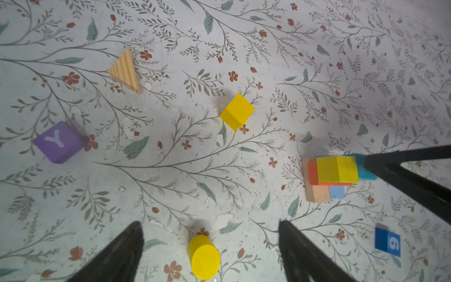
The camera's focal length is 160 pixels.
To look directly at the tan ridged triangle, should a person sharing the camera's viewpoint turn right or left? Left
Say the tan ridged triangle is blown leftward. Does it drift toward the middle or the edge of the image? The edge
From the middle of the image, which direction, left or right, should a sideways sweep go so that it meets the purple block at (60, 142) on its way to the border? Left
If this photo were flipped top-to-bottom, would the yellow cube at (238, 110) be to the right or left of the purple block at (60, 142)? Right
